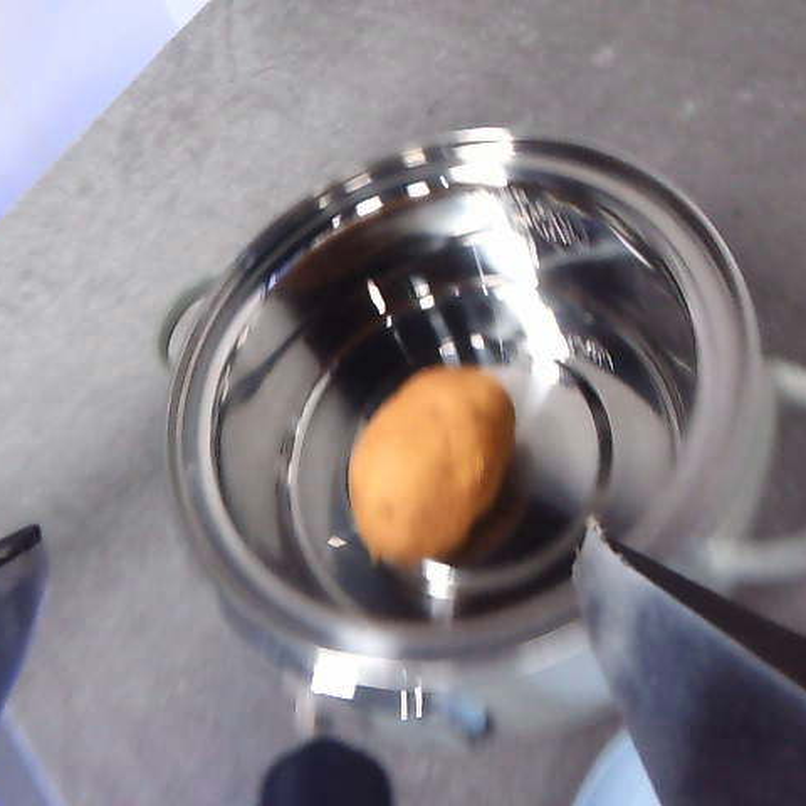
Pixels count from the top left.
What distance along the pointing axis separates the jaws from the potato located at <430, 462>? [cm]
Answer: 17.1 cm
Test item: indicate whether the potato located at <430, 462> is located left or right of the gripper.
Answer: right
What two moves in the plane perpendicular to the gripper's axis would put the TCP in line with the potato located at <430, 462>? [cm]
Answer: right by 5.0 cm; down by 6.7 cm
